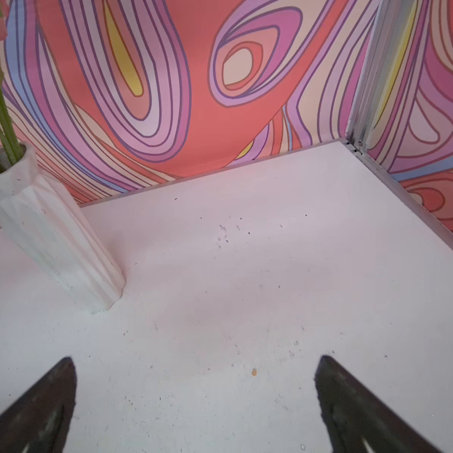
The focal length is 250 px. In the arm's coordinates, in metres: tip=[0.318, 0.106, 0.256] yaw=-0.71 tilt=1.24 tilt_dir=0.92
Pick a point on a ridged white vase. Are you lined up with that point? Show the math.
Ridged white vase: pixel (56, 231)
Spot straight below the gripper: (235, 449)
Gap right in the picture ~ -0.177 m
Gap up in the picture ~ 0.169 m
Picture right, in the arm's axes = (cos(yaw), sin(yaw)) = (cos(-0.71), sin(-0.71)) = (0.758, -0.652)
Picture up, in the arm's axes = (-sin(yaw), cos(yaw)) = (0.652, 0.758)
Move = gap right * picture right + gap up * picture up = -0.177 * (0.758, -0.652) + 0.169 * (0.652, 0.758) = (-0.024, 0.244) m
New position = tip + move = (0.318, 0.106) + (-0.024, 0.244) = (0.294, 0.350) m
Length of the move = sqrt((-0.024)**2 + 0.244**2) = 0.245 m
Lined up (within 0.02 m)? 0.245 >= 0.02, so no
